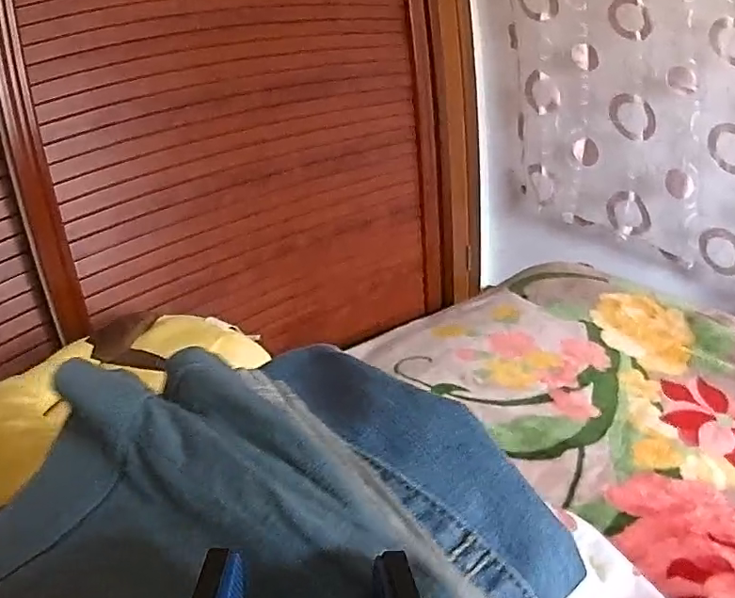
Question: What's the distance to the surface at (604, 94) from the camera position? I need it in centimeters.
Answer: Roughly 163.6 centimeters.

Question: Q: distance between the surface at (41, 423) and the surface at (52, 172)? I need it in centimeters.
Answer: ~35.3 centimeters

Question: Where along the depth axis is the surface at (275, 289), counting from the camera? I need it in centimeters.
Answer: Close to 99.0 centimeters.

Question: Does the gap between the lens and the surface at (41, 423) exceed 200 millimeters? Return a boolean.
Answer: true

